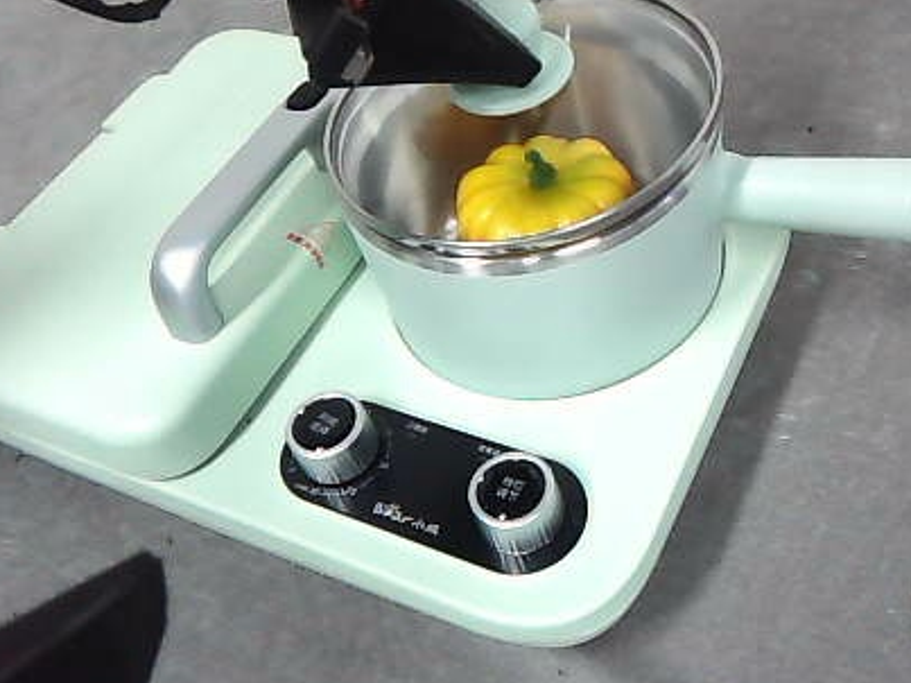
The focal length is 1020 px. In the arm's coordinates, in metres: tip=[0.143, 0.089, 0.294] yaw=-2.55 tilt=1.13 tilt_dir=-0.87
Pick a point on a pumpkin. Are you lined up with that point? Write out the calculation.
Pumpkin: at (543, 191)
Going straight down, the gripper lands: below the picture
Offset right in the picture: about -0.035 m
Offset up in the picture: about 0.272 m
Picture right, in the arm's axes = (cos(yaw), sin(yaw)) = (cos(-2.55), sin(-2.55)) = (-0.830, -0.558)
Picture up, in the arm's axes = (-sin(yaw), cos(yaw)) = (0.558, -0.830)
Move = offset right * picture right + offset up * picture up = -0.035 * (-0.830, -0.558) + 0.272 * (0.558, -0.830) = (0.181, -0.206) m
Target = tip + move = (0.143, 0.089) + (0.181, -0.206) = (0.324, -0.117) m
Distance to move = sqrt(0.181^2 + (-0.206)^2) = 0.274 m
Lined up (within 0.02 m)? 0.274 >= 0.02, so no
